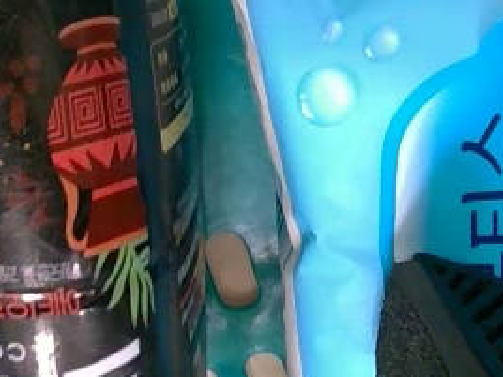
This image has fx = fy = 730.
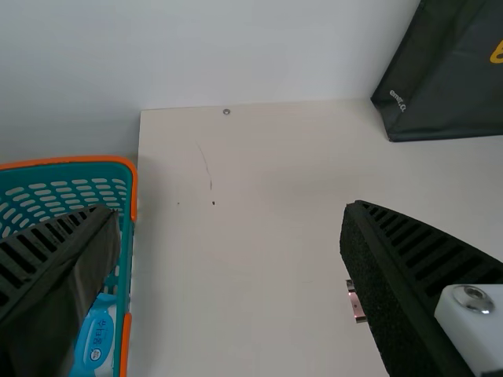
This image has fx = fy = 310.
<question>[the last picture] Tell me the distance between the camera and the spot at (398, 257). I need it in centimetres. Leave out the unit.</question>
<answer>8.3</answer>
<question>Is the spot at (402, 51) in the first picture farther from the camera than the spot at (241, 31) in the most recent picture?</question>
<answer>no</answer>
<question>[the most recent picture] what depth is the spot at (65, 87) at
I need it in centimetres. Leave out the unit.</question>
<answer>53.3</answer>
